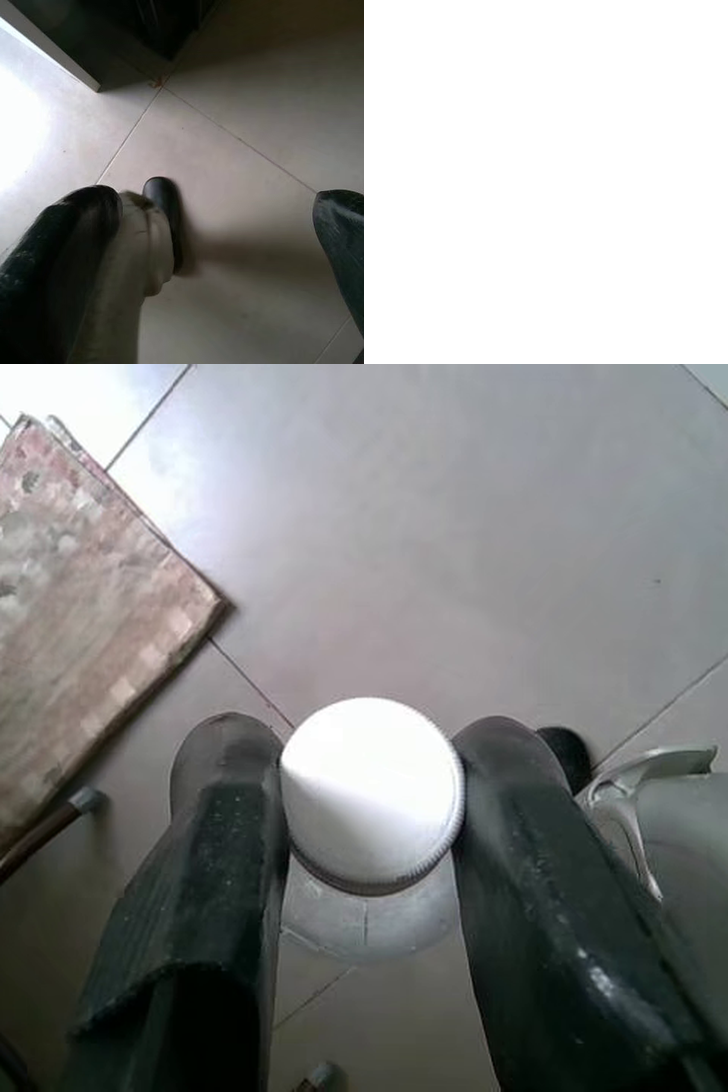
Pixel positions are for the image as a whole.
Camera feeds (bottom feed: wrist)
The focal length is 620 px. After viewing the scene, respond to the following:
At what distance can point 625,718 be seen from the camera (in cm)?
62.9

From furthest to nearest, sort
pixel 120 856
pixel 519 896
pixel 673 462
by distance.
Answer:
pixel 120 856 > pixel 673 462 > pixel 519 896

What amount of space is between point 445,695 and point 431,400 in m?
0.296

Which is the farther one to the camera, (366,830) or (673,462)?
(673,462)

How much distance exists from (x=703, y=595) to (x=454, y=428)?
29.1 centimetres

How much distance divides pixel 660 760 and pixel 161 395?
2.040ft

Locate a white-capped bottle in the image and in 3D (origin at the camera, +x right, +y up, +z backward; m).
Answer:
[372,790], at (0.001, -0.008, -0.083)

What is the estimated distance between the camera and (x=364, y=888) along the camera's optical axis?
0.084 meters

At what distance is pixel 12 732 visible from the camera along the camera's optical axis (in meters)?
0.702

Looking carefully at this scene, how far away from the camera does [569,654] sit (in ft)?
2.057

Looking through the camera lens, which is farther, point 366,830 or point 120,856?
point 120,856

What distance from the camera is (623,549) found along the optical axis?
0.610 metres

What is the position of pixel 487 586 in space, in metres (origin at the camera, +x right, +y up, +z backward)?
(0.124, 0.143, -0.628)

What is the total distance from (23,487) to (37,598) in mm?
127

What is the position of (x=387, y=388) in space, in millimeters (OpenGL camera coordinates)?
(23, 342, -617)

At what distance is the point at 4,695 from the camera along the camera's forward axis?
2.301 feet

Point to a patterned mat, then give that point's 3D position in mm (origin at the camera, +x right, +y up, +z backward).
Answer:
(23, 623), at (-400, 124, -693)

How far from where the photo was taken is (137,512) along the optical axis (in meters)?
0.665

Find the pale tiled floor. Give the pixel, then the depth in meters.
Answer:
(471, 546), 0.626 meters

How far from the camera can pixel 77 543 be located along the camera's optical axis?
67.6cm
